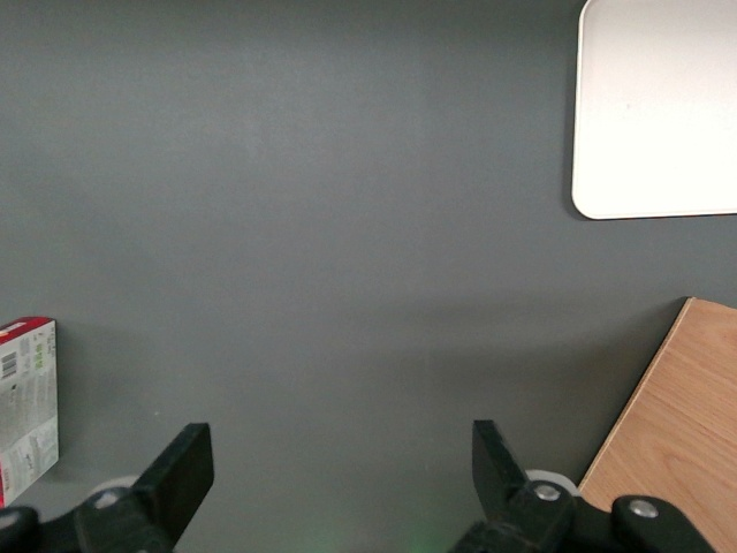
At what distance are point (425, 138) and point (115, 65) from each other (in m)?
0.380

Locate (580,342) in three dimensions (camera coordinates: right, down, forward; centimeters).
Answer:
(28.4, 8.2, 60.5)

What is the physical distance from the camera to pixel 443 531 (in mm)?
666

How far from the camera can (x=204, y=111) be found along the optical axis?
54.0cm

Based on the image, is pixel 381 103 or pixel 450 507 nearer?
pixel 381 103

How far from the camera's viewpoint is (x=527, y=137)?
54.9 centimetres

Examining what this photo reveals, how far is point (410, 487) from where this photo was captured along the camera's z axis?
2.133 ft

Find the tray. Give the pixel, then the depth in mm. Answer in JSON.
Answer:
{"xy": [656, 115], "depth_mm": 544}

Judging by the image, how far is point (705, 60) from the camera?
0.531 meters

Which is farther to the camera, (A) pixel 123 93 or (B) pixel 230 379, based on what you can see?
(B) pixel 230 379

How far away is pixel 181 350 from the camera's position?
60.4cm

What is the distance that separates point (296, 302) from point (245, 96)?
26.2cm

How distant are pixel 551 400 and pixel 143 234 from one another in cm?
59.1

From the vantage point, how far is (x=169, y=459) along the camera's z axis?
122mm

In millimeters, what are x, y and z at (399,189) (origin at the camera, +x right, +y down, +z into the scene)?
(34, -117, 561)

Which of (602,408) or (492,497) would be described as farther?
(602,408)

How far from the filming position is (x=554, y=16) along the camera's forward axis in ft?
1.707

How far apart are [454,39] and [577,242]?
0.294m
